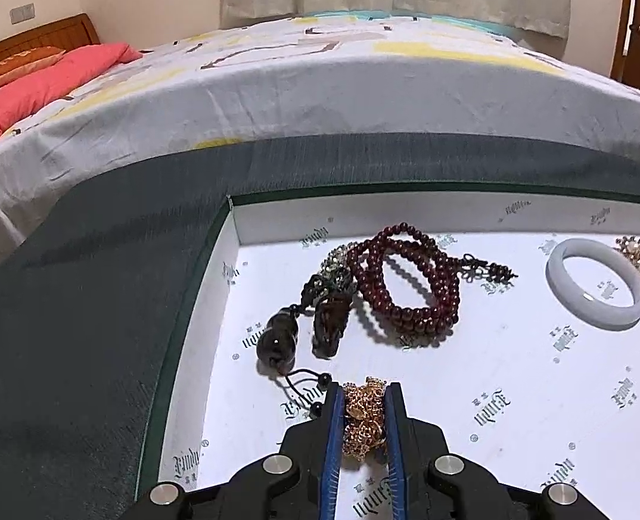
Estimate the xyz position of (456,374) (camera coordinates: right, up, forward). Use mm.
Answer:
(58, -49, 145)

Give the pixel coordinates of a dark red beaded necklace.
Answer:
(412, 289)

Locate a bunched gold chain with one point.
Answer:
(364, 420)

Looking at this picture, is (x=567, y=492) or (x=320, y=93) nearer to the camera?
(x=567, y=492)

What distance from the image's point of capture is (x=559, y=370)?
0.137 metres

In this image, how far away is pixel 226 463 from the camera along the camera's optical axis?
12.4cm

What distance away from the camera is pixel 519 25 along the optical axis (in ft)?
4.368

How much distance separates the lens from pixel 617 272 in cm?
18.0

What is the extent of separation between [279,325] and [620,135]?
1.669 feet

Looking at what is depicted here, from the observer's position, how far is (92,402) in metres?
0.151

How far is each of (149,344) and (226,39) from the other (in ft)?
3.608

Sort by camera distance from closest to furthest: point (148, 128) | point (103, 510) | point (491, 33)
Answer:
1. point (103, 510)
2. point (148, 128)
3. point (491, 33)

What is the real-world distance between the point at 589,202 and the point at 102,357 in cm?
32.0

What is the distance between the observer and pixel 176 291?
0.208 m

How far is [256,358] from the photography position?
0.531 feet

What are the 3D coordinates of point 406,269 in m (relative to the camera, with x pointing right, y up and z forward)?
(0.047, -0.005, 0.198)

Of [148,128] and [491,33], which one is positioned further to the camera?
[491,33]

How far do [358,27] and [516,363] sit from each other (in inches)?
39.68

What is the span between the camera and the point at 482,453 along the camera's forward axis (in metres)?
0.115
